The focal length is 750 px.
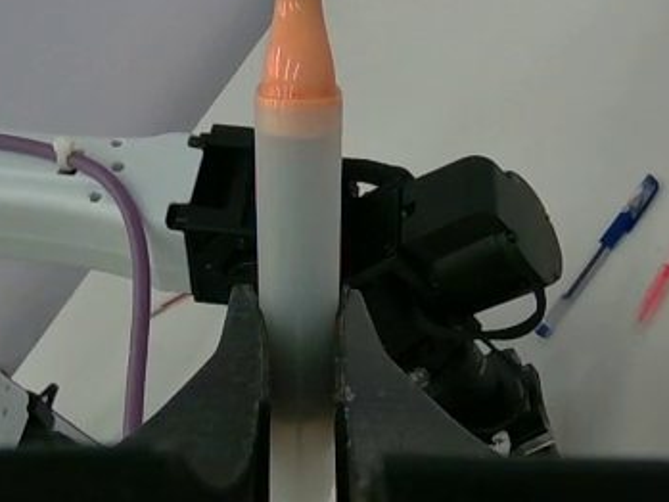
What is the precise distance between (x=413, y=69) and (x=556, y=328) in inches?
14.94

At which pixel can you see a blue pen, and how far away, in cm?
[606, 244], 55.4 cm

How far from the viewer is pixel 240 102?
0.979 metres

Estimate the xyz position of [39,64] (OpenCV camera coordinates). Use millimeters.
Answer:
(-362, -229, 895)

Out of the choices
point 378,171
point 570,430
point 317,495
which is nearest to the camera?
point 317,495

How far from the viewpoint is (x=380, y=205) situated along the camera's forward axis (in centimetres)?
35.8

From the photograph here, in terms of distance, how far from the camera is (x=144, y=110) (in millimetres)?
1009

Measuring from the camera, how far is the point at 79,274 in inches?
38.70

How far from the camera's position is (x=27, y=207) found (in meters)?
0.336

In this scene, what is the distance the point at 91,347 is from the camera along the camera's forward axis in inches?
32.95

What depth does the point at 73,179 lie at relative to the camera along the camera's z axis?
0.339 metres

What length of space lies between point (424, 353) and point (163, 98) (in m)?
0.759

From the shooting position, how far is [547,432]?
0.378m

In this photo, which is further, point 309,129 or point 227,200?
point 227,200

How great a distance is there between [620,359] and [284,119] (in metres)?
0.448

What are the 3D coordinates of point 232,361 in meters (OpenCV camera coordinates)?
(-0.014, 0.015, 0.105)

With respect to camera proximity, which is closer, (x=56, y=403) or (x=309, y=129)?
(x=309, y=129)

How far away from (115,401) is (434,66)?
48.2 cm
